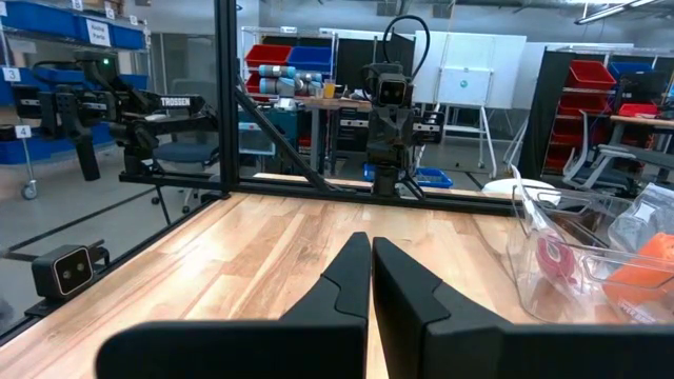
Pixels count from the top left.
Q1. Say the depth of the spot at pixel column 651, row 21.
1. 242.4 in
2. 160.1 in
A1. 2

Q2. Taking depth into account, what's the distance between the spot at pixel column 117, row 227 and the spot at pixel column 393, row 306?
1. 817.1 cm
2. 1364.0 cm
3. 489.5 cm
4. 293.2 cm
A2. 4

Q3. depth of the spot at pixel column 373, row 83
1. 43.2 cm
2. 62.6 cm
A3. 2

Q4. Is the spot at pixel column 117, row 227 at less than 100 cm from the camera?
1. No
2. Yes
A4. 1

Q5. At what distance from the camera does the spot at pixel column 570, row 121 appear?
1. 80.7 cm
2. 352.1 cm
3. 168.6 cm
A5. 2

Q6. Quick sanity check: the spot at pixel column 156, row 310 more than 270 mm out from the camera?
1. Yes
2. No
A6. 1

